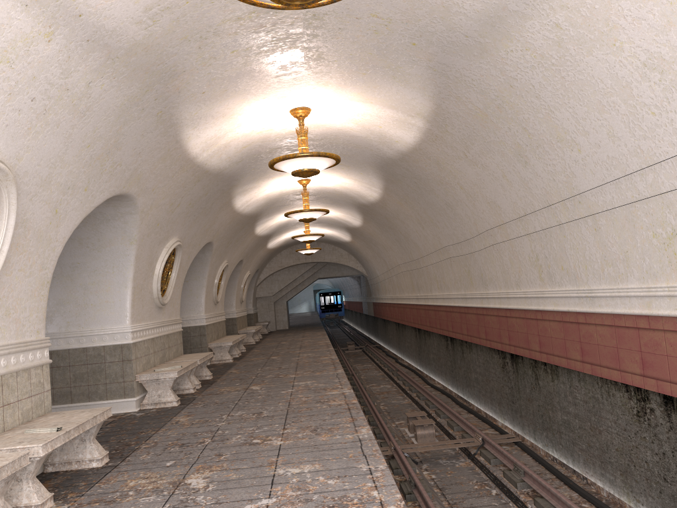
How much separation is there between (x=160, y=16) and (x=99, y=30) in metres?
0.54

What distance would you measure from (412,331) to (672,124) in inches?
562

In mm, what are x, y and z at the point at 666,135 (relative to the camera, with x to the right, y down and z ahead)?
(2407, -872, 4309)

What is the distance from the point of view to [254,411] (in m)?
7.54

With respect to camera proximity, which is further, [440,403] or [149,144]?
[440,403]

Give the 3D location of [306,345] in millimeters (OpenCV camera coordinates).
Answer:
(-965, 2757, 17651)

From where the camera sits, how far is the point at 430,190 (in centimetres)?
1018

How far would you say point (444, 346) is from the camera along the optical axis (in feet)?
45.4

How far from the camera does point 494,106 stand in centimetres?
618

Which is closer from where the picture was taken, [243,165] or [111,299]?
[111,299]

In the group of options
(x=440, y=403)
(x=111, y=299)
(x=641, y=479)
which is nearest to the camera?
(x=641, y=479)

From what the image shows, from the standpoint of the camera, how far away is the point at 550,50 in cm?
476

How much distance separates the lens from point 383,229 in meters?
16.4

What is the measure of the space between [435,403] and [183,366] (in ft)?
17.1

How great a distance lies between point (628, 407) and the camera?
583 centimetres

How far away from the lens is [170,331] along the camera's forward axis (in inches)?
427

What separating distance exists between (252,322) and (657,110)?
2335 centimetres

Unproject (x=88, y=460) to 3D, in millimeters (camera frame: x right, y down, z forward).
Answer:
(-2316, 1917, 5440)

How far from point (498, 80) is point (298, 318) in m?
39.9

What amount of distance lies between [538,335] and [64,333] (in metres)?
6.62

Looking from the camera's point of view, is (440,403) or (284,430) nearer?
(284,430)

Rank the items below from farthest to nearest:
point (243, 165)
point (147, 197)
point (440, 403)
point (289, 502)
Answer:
point (440, 403), point (243, 165), point (147, 197), point (289, 502)

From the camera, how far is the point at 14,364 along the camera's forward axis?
513 centimetres
